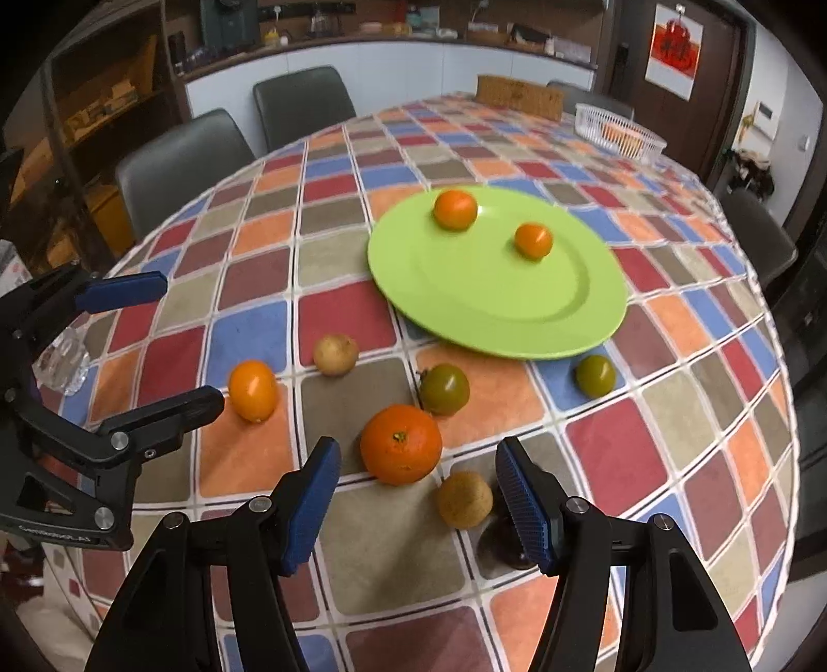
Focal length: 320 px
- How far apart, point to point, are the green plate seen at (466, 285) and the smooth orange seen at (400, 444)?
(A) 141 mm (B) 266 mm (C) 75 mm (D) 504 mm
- A
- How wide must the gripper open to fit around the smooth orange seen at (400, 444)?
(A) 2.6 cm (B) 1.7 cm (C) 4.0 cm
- C
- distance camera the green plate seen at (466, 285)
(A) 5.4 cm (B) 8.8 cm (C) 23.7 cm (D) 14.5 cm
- C
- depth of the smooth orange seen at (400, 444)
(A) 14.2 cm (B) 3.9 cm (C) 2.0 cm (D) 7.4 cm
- A
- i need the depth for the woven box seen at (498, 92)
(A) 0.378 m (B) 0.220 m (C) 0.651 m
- C
